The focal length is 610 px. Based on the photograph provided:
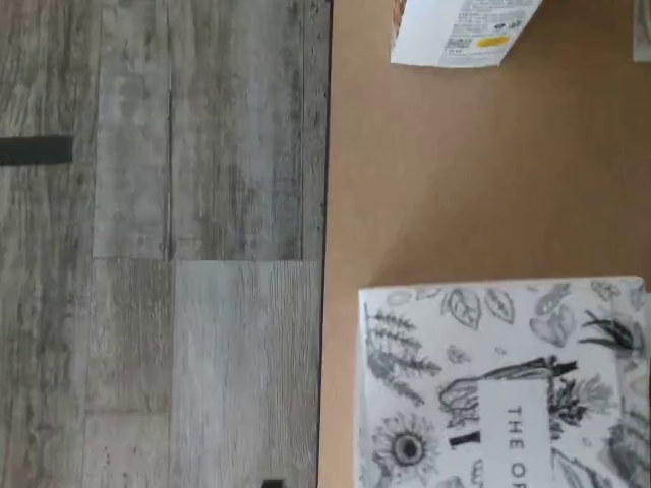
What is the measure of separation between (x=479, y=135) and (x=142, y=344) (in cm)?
24.1

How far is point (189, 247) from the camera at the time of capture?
0.396 m

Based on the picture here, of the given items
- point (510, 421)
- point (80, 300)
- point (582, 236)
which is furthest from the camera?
point (80, 300)

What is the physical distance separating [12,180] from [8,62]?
3.12 inches

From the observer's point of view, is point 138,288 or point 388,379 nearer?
point 388,379

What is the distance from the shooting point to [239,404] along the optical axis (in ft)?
1.274

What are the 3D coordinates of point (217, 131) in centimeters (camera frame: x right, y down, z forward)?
(-7.6, -8.1, 40.2)

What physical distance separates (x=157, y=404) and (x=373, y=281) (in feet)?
0.555

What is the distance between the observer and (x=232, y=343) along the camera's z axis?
1.283ft

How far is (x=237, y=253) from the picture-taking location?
0.395 metres

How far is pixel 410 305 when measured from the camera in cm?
13.8

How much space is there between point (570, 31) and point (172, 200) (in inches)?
10.02

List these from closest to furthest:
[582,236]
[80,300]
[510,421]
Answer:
[510,421], [582,236], [80,300]

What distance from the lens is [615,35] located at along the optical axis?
1.070 ft

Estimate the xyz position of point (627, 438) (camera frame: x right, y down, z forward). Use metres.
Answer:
(0.062, 0.039, 0.131)

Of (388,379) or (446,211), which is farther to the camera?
(446,211)

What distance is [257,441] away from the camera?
1.268ft

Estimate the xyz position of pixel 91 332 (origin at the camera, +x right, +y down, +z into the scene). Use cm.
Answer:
(-15.4, 4.9, 39.2)

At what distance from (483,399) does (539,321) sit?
21mm

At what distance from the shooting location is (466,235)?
12.62 inches

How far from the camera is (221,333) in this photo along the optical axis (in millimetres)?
392

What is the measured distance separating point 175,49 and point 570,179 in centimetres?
26.1
